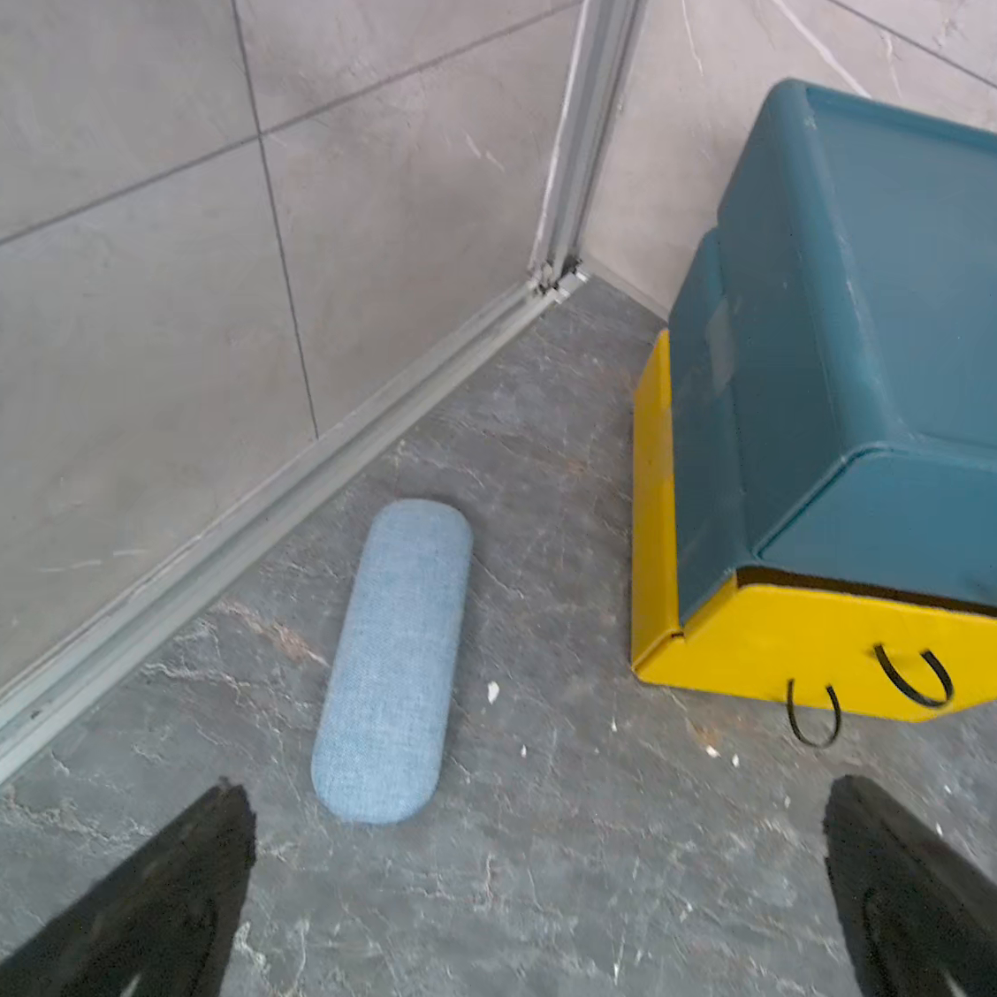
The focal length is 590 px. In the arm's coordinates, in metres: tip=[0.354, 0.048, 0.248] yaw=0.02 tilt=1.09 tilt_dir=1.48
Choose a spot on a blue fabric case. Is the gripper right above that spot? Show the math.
Blue fabric case: at (391, 658)
Where the gripper would land: (440, 892)
Offset right in the picture ~ -0.035 m
Offset up in the picture ~ 0.092 m
Picture right, in the arm's axes = (cos(yaw), sin(yaw)) = (cos(0.02), sin(0.02)) = (1.000, 0.020)
Picture up, in the arm's axes = (-sin(yaw), cos(yaw)) = (-0.020, 1.000)
Move = offset right * picture right + offset up * picture up = -0.035 * (1.000, 0.020) + 0.092 * (-0.020, 1.000) = (-0.037, 0.091) m
Goal = tip + move = (0.354, 0.048) + (-0.037, 0.091) = (0.317, 0.139) m
Length of the move = sqrt((-0.037)**2 + 0.091**2) = 0.098 m
Lined up (within 0.02 m)? 0.098 >= 0.02, so no
